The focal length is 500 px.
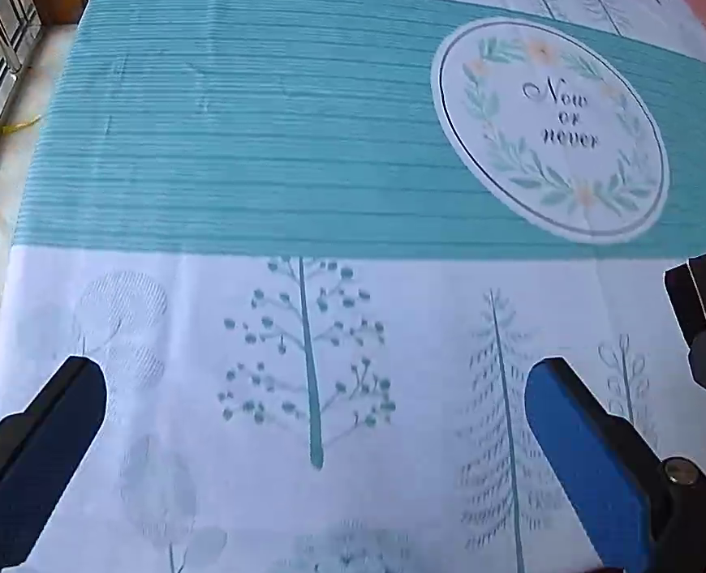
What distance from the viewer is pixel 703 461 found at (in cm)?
25.4

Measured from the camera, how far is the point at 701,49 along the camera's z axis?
418 mm

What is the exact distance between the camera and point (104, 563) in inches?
7.47

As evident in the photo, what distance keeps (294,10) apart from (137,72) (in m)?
0.12

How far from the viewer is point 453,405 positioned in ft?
0.81

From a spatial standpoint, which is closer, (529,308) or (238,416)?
(238,416)

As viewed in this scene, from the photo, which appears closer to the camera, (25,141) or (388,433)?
(388,433)

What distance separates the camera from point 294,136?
28.4 centimetres

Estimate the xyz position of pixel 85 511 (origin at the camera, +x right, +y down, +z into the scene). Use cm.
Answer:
(-12.3, 11.2, 19.7)

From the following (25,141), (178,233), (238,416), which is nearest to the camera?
(238,416)

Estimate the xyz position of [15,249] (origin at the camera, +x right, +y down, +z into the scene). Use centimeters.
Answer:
(-18.6, -1.5, 23.1)

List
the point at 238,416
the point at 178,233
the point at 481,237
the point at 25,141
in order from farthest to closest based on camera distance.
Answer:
the point at 25,141 > the point at 481,237 > the point at 178,233 > the point at 238,416

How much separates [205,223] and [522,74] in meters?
0.25

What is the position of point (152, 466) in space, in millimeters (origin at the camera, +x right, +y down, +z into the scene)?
(-91, 87, 211)

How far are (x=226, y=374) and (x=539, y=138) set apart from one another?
0.25 meters

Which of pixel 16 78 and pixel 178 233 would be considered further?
pixel 16 78

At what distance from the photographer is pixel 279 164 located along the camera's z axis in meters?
0.28

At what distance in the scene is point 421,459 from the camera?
0.769 feet

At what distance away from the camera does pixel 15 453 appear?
70 millimetres

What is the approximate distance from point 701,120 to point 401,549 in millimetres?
434

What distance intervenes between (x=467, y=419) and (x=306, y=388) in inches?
3.24

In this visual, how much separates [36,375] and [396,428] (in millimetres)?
181

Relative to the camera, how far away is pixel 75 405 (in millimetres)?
93
